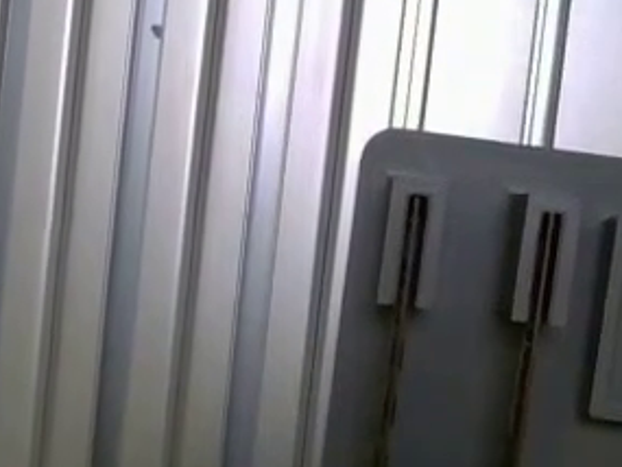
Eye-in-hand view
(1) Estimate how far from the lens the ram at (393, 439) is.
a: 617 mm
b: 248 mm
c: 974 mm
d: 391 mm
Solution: b
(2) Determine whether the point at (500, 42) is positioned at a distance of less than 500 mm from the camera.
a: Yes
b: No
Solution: a
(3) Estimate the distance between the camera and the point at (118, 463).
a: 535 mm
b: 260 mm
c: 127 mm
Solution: b
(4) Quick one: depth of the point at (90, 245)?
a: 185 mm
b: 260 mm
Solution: b
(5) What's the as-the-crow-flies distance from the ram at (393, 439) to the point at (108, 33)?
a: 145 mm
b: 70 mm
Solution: a
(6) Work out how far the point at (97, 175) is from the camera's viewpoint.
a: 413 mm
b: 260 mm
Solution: b
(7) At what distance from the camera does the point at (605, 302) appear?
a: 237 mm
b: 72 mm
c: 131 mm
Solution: a
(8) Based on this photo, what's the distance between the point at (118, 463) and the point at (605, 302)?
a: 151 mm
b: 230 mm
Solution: a
